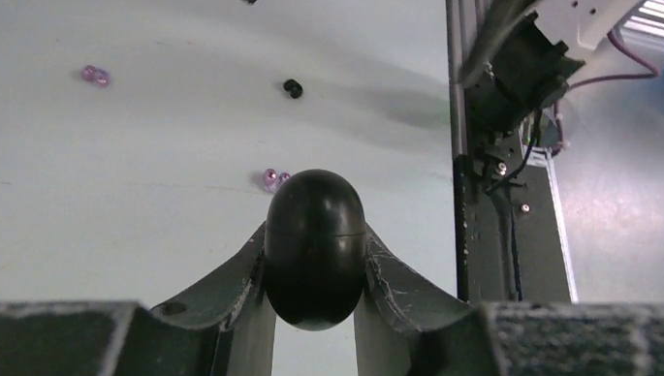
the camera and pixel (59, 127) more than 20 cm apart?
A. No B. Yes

B.

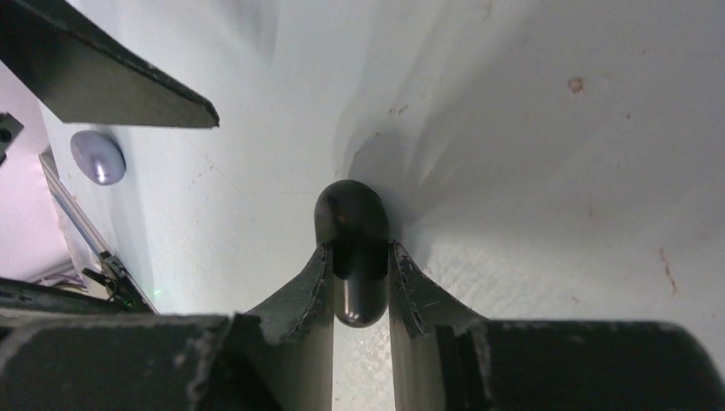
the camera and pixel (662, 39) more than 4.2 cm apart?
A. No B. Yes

B.

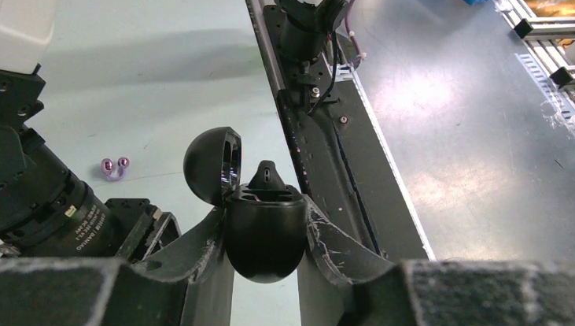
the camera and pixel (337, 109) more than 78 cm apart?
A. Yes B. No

B.

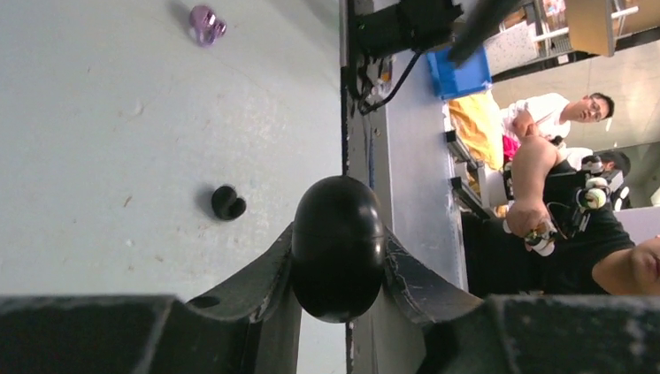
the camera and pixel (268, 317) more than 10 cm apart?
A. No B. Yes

A.

